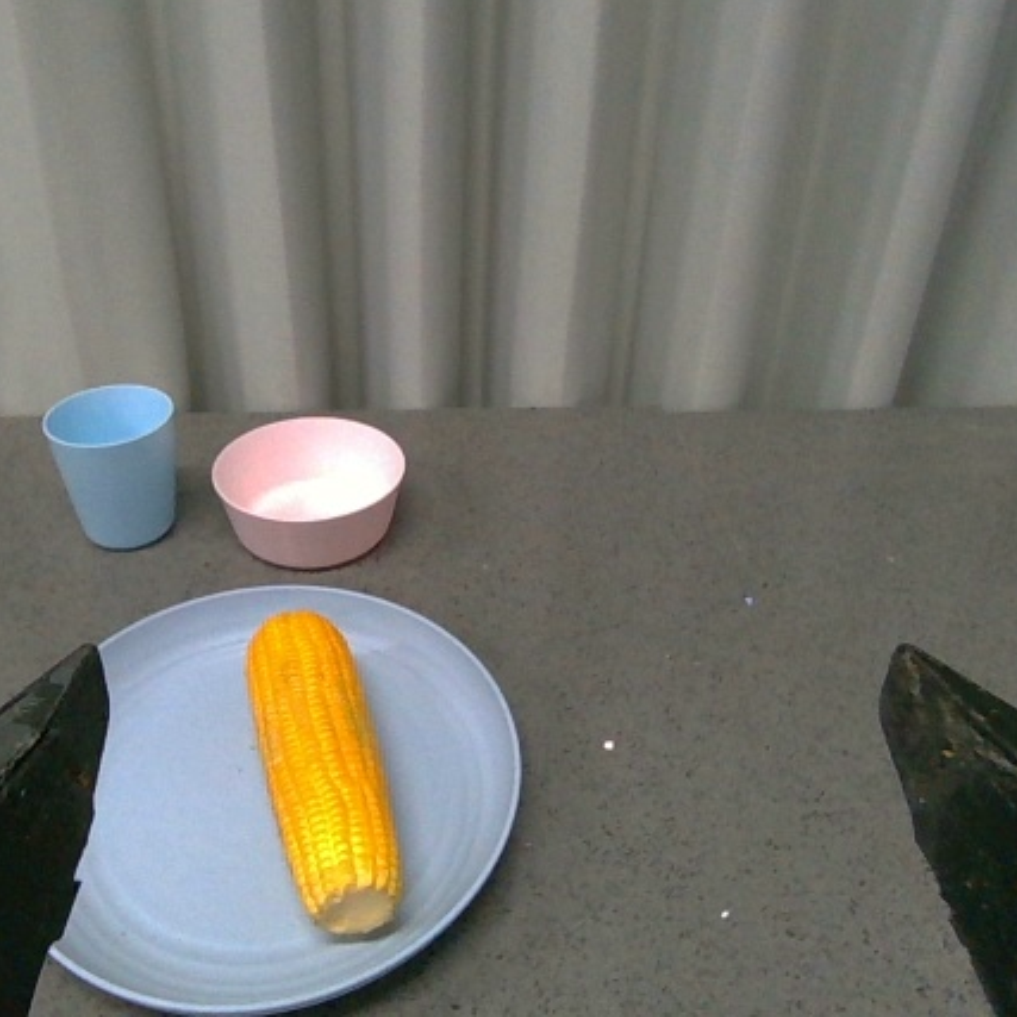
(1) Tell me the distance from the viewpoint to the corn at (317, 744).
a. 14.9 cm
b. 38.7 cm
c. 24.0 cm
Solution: b
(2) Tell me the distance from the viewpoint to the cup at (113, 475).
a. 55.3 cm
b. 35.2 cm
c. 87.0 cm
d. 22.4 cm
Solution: a
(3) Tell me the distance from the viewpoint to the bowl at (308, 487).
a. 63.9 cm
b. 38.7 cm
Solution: a
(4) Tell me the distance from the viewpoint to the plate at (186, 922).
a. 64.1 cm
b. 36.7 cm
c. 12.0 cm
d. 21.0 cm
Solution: b
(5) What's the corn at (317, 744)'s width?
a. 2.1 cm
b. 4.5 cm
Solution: b
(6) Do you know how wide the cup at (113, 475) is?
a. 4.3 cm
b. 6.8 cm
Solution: b
